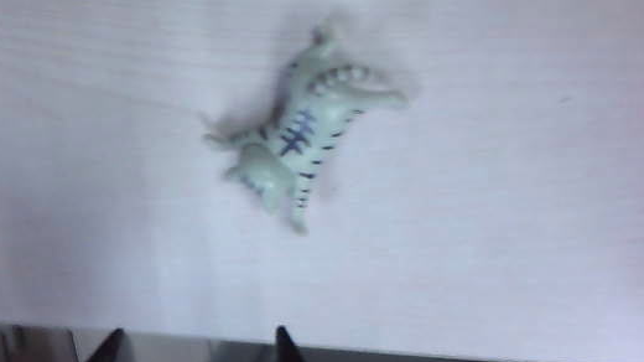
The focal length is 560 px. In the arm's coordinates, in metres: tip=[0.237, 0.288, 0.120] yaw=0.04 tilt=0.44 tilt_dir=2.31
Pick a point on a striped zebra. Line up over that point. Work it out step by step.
Striped zebra: at (300, 136)
Where the gripper would land: (311, 180)
Gap right in the picture ≈ -0.001 m
Gap up in the picture ≈ 0.017 m
Picture right, in the arm's axes = (cos(yaw), sin(yaw)) = (cos(0.04), sin(0.04)) = (0.999, 0.040)
Picture up, in the arm's axes = (-sin(yaw), cos(yaw)) = (-0.040, 0.999)
Move = gap right × picture right + gap up × picture up = -0.001 × (0.999, 0.040) + 0.017 × (-0.040, 0.999) = (-0.002, 0.017) m
Target = tip + move = (0.237, 0.288) + (-0.002, 0.017) = (0.235, 0.305) m
Length of the move = √((-0.002)² + 0.017²) = 0.017 m
Lined up already (within 0.02 m)? 0.017 < 0.02, so yes
